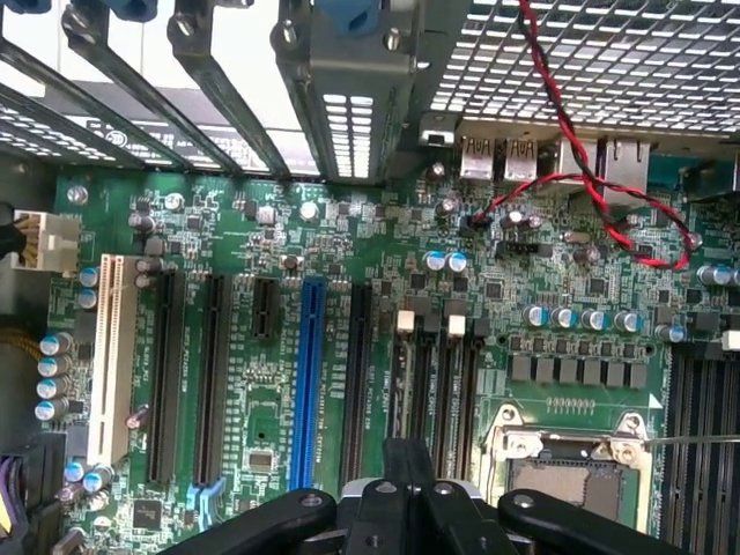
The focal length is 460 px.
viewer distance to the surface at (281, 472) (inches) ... 7.9
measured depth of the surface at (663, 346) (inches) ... 8.0
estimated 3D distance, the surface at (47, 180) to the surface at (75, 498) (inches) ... 5.5
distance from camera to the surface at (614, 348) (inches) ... 8.0
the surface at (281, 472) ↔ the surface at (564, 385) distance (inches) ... 5.2
